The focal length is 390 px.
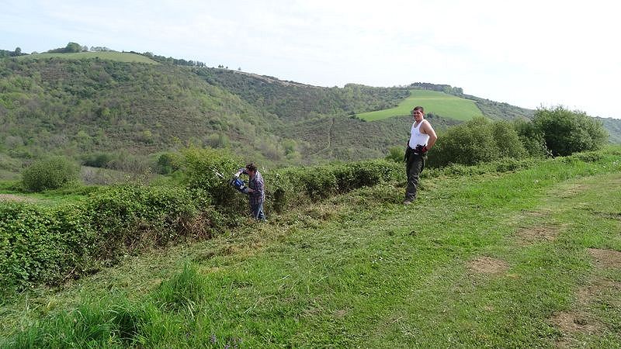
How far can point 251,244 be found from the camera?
6.44 metres

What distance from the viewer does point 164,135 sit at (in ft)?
241

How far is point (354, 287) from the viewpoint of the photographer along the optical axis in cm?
422

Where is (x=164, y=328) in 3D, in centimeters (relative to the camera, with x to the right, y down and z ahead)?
(-126, 134, 342)

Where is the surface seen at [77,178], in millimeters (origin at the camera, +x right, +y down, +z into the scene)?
(-23032, 422, 38938)

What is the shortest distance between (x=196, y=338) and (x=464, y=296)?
101 inches

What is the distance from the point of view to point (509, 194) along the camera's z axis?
8.07m

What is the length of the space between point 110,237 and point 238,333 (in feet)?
15.3

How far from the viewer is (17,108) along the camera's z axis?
7669cm

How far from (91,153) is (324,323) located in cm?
7313

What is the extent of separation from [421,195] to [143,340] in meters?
6.87

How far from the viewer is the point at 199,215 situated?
27.1ft

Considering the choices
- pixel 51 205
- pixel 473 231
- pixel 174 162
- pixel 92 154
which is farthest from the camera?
pixel 92 154

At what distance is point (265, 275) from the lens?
4672 millimetres

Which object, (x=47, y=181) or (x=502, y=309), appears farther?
(x=47, y=181)

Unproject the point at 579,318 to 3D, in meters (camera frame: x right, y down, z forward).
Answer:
(2.32, 1.24, 3.40)

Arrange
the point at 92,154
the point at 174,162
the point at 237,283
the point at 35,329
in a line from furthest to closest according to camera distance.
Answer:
the point at 92,154, the point at 174,162, the point at 237,283, the point at 35,329

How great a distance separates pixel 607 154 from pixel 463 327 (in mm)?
13860

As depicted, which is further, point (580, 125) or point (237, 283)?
point (580, 125)

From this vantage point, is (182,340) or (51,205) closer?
(182,340)

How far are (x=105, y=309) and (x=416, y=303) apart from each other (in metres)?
2.90

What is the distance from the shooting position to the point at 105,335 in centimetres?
329

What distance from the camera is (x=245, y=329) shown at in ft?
11.5
